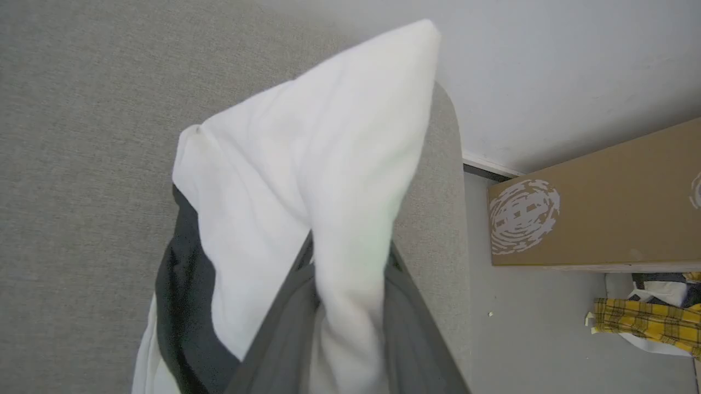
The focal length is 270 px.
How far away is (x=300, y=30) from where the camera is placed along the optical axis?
0.952 ft

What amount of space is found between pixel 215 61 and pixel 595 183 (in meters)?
0.736

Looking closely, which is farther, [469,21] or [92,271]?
[469,21]

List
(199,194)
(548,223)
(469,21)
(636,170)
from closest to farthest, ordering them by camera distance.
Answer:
(199,194) < (469,21) < (636,170) < (548,223)

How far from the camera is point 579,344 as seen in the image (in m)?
0.828

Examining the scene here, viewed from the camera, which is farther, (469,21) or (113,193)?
(469,21)

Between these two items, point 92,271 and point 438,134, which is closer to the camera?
point 92,271

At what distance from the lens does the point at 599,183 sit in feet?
1.833

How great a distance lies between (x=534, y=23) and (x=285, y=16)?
1.126ft

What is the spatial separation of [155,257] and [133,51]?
162 mm

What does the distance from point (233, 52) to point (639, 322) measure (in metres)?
1.229

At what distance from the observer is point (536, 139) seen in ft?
2.104

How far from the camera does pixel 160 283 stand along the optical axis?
0.539 ft

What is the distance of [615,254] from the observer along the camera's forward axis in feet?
1.679

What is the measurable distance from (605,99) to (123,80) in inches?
28.42

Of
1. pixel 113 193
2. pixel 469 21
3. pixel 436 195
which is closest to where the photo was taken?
pixel 113 193

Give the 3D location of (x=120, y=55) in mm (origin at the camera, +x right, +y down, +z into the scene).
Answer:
(-174, -107, 199)

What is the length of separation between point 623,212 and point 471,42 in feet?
1.501

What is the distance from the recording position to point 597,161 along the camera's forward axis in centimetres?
56.9

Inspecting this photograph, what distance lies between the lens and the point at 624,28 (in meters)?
0.352

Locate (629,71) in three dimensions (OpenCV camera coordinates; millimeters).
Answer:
(462, -204, 419)

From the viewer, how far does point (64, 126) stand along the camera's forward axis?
0.557 ft

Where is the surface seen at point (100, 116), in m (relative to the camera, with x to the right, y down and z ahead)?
(-0.171, -0.055, 0.181)
